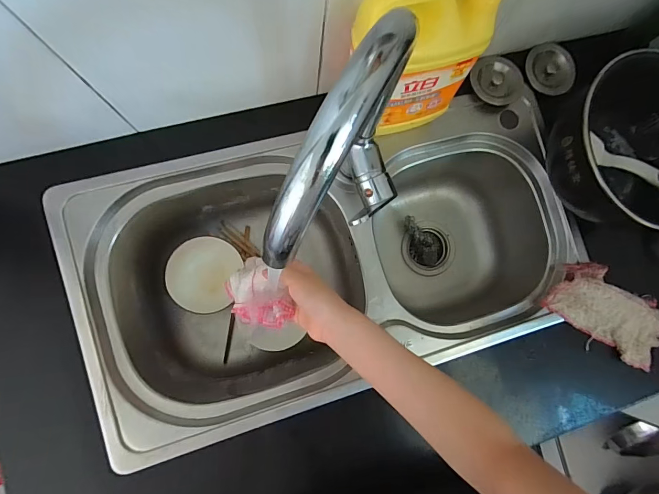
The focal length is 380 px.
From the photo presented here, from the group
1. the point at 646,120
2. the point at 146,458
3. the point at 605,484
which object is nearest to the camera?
the point at 146,458

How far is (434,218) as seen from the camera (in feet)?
2.427

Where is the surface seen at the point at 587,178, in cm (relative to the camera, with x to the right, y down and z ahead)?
(32.7, -8.6, 45.4)

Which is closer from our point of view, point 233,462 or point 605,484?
point 233,462

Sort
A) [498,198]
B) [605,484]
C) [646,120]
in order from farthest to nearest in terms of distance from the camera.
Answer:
[605,484]
[498,198]
[646,120]

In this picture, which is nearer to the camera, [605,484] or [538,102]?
[538,102]

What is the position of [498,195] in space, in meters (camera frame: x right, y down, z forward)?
(0.320, -0.095, 0.687)

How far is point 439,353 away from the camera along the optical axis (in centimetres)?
52.9

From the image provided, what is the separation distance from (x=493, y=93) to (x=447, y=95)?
0.139m

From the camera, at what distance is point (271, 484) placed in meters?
0.531

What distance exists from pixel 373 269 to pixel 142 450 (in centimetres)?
37.5

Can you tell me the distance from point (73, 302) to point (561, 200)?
695 millimetres

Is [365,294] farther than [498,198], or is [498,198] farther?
[498,198]

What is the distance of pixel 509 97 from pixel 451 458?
51.6 cm

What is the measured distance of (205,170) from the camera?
567mm

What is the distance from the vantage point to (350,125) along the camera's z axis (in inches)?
7.85

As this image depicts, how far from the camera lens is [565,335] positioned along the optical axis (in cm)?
54.5

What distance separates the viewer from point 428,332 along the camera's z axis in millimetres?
542

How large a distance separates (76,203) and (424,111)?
46.9cm

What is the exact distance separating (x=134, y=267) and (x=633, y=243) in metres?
0.803

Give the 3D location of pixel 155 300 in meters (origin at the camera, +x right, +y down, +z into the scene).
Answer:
(-0.285, 0.089, 0.647)

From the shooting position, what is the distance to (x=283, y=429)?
550 mm

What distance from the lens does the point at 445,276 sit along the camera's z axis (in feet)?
2.382
